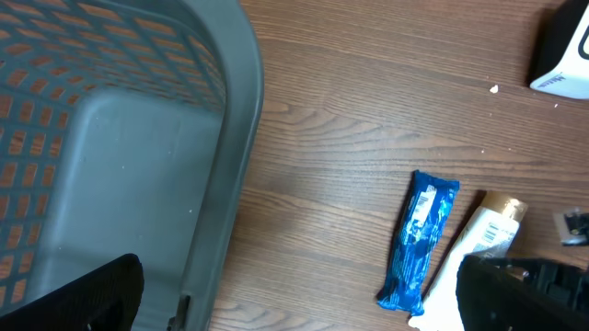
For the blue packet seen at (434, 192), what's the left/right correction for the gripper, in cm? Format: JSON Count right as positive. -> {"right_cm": 18.0}
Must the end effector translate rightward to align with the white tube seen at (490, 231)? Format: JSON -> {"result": true}
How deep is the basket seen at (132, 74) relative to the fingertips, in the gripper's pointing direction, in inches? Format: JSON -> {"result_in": 10.5}
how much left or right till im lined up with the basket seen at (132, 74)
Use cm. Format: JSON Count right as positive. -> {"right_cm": -18.0}
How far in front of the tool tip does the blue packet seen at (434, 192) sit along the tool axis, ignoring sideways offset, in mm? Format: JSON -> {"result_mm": 261}
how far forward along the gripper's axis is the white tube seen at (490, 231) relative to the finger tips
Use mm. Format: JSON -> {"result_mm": 228}
